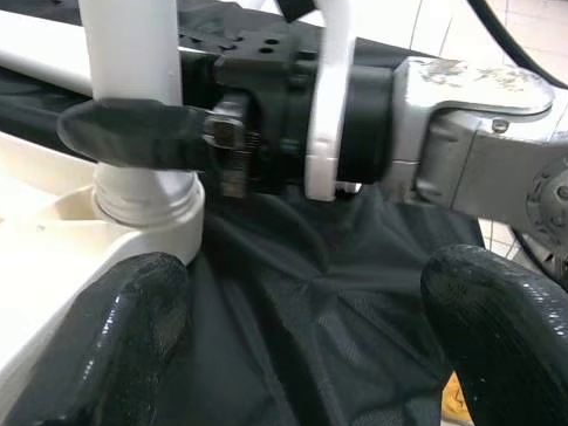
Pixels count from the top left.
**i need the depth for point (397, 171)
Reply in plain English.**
Point (397, 171) is at a depth of 18.2 cm.

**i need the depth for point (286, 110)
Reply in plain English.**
Point (286, 110) is at a depth of 17.2 cm.

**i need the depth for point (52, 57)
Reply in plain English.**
Point (52, 57) is at a depth of 32.6 cm.

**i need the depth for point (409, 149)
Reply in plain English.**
Point (409, 149) is at a depth of 17.5 cm.

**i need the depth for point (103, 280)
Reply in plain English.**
Point (103, 280) is at a depth of 8.0 cm.

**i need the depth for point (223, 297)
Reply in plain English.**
Point (223, 297) is at a depth of 21.6 cm.

